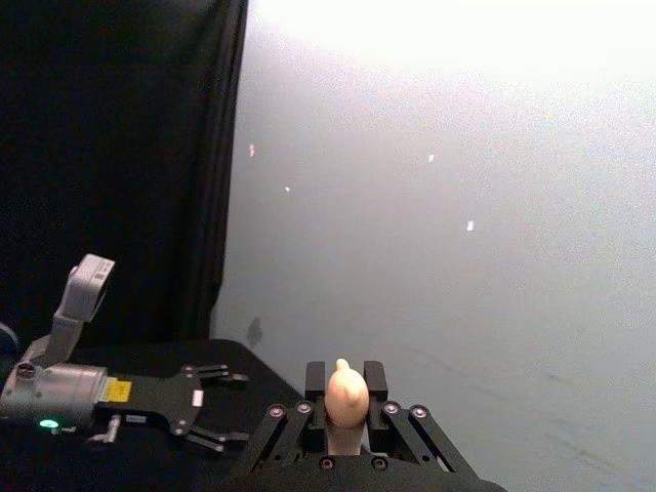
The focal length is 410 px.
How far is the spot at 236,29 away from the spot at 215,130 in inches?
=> 10.1 in
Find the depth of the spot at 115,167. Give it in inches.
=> 35.9 in
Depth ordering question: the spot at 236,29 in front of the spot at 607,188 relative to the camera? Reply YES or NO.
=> NO
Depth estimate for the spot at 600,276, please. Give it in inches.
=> 15.3 in
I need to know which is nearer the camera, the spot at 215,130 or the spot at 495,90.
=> the spot at 495,90
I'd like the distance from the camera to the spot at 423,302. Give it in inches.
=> 21.6 in
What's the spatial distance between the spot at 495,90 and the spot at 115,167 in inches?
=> 31.7 in
